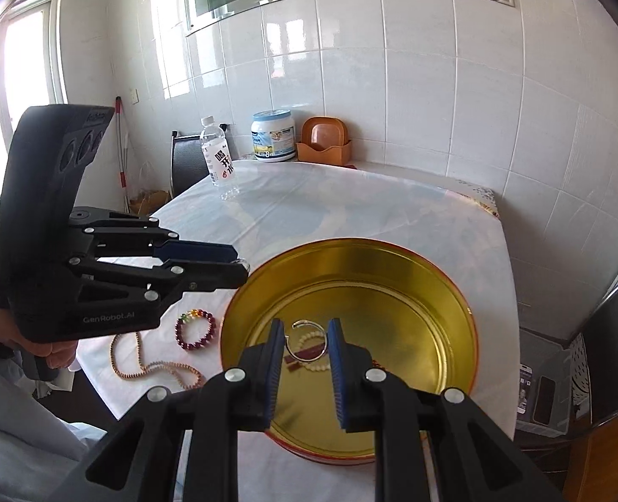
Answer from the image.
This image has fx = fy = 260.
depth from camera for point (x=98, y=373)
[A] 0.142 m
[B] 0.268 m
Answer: [B]
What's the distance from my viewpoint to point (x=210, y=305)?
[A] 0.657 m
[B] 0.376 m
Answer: [B]
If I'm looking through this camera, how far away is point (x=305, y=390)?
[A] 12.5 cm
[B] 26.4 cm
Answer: [B]
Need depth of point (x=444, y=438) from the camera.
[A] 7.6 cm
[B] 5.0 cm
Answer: [B]
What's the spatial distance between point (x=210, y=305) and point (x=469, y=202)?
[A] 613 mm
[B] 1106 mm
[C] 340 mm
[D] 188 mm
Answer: [A]
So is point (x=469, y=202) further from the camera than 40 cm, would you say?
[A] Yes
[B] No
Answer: [A]
